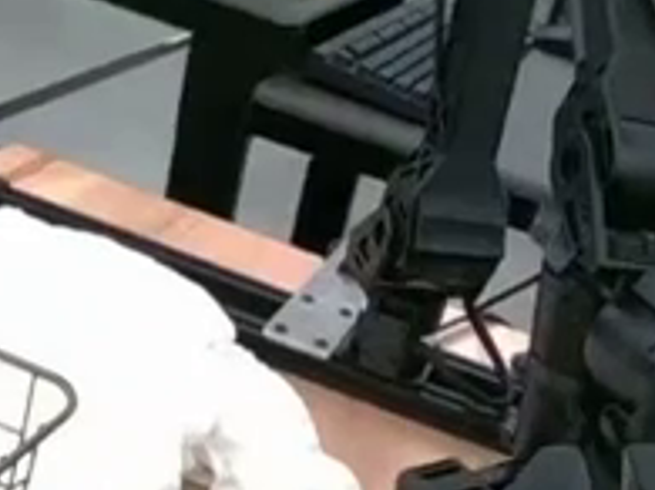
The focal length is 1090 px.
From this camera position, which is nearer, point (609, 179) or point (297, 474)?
point (609, 179)

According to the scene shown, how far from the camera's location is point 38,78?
137.45 inches

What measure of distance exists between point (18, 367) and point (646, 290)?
0.922 feet

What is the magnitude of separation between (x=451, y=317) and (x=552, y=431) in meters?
0.309

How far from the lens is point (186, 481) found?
2.065ft

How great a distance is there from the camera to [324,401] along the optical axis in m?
0.737

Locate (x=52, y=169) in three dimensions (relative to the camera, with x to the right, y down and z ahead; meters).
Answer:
(-0.223, -0.061, 0.949)

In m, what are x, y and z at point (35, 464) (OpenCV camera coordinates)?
(-0.129, 0.099, 0.508)

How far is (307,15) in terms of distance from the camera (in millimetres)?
1080

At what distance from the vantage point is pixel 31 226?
0.716 metres

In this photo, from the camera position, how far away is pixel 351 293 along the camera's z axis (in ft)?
2.708

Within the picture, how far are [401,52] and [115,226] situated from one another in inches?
16.31

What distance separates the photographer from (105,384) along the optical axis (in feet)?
1.898

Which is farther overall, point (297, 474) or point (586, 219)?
point (297, 474)

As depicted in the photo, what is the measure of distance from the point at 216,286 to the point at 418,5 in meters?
0.645

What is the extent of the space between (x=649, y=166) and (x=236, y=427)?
29.1 cm

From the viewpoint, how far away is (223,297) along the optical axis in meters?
0.810

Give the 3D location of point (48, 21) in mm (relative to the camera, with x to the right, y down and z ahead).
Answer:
(-935, -760, 3948)

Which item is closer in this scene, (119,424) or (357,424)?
(119,424)

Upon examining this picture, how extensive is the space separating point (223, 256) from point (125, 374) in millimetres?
281

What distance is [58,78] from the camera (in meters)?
3.528
